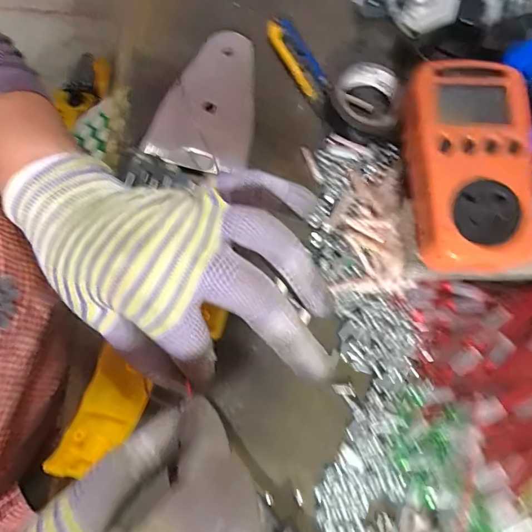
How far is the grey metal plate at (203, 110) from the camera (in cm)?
30.9
